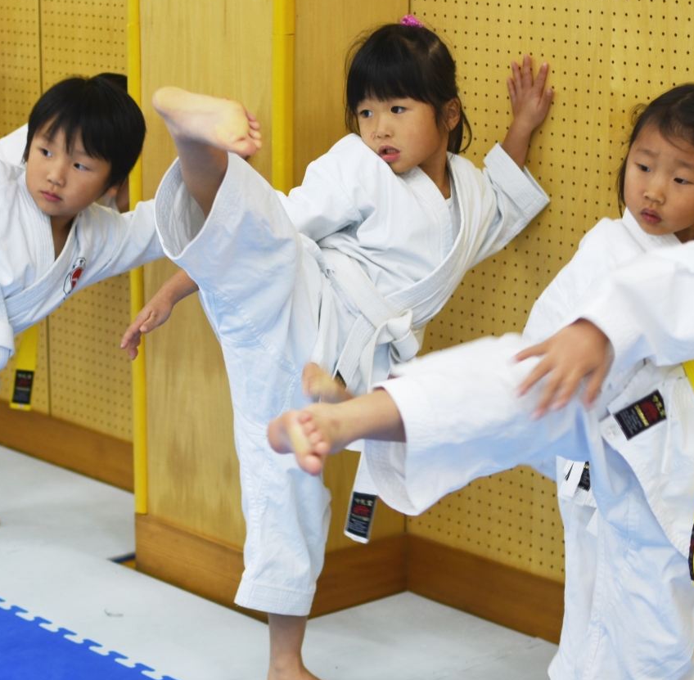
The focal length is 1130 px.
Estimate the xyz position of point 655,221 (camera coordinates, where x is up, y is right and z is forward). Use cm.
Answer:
(21, 56, 205)

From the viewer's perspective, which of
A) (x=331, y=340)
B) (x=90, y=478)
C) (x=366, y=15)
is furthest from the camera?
(x=90, y=478)

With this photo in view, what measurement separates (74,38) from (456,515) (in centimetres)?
208

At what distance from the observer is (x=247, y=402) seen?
7.79 ft

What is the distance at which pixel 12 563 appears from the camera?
309 centimetres

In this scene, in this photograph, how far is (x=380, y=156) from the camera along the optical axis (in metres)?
2.45

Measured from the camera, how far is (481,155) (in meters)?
2.79

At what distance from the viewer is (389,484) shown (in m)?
1.66

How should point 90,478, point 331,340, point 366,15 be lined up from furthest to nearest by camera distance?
1. point 90,478
2. point 366,15
3. point 331,340

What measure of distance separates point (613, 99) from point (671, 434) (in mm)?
979

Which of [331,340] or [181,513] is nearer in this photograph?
[331,340]

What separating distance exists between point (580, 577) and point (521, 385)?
2.13ft

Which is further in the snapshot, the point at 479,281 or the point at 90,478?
the point at 90,478

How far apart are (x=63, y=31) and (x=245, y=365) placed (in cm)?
203

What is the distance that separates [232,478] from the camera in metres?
2.88

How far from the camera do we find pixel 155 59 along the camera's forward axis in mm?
2896

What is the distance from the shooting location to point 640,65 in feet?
8.03

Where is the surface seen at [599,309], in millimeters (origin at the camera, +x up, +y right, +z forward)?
(43, 360, 1613)

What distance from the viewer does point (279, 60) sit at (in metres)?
2.59

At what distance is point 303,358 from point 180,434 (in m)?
0.80

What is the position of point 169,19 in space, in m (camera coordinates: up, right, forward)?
(0.80, -0.44, 2.84)

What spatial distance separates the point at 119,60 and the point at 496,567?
2024mm
